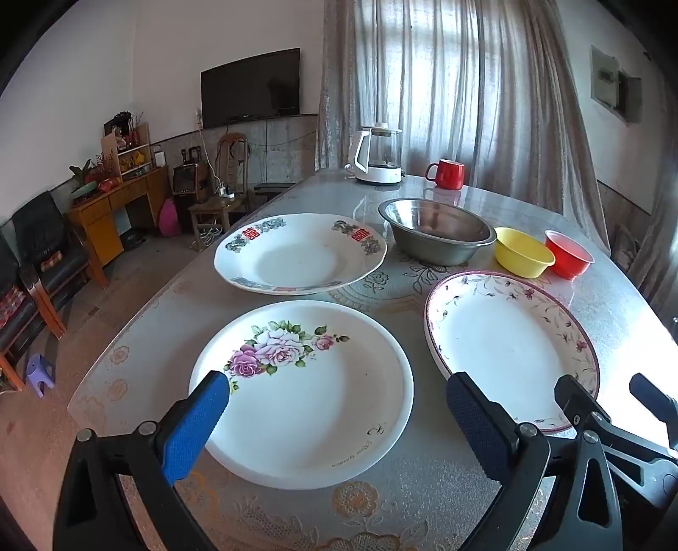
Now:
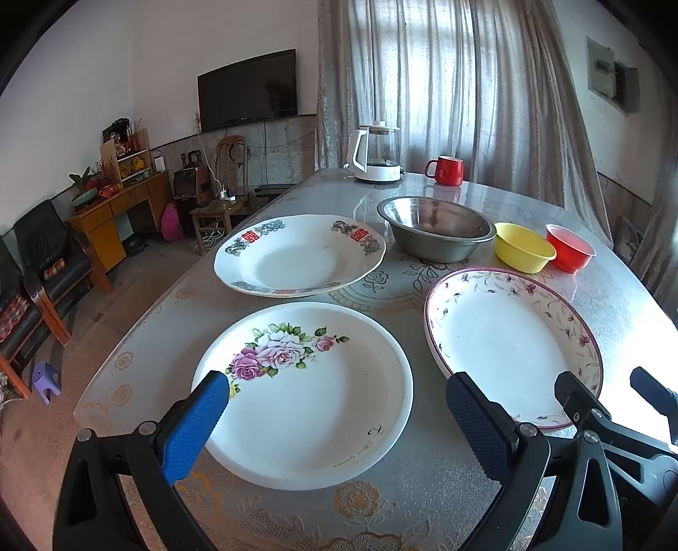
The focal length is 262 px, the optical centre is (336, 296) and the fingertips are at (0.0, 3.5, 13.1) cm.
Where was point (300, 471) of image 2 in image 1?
[298, 470]
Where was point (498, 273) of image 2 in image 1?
[497, 277]
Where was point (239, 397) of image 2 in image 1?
[238, 395]
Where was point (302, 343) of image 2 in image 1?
[301, 341]
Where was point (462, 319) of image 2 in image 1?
[461, 321]
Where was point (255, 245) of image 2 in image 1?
[255, 242]
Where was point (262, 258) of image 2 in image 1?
[262, 256]
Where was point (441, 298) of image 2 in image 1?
[441, 300]
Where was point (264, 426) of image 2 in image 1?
[262, 424]
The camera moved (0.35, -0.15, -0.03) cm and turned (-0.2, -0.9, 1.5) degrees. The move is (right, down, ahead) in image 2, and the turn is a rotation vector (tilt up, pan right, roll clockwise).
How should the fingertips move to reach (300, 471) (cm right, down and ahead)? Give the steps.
In image 1: (298, 470)
Lens distortion: too large to triangulate
Estimated depth ~ 12.6 cm
Right of the camera ~ -2.1 cm
Down from the camera ~ 10.2 cm
From the fingertips = (right, down, depth) - fingertips = (-2.1, 10.2, 12.6) - (0.0, 3.5, 13.1) = (-2.1, 6.7, -0.5) cm
Between the fingers? no
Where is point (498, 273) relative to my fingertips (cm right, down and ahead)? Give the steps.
In image 1: (497, 277)
Lens distortion: too large to triangulate
Estimated depth ~ 25.8 cm
Right of the camera ~ 18.7 cm
Down from the camera ~ -2.7 cm
From the fingertips = (right, down, depth) - fingertips = (18.7, -2.7, 25.8) - (0.0, 3.5, 13.1) = (18.7, -6.2, 12.7) cm
Between the fingers? no
